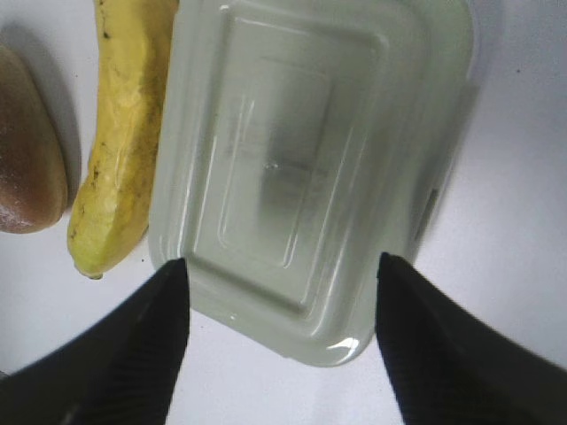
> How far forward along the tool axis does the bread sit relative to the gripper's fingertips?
13.3 cm
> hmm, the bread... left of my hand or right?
left
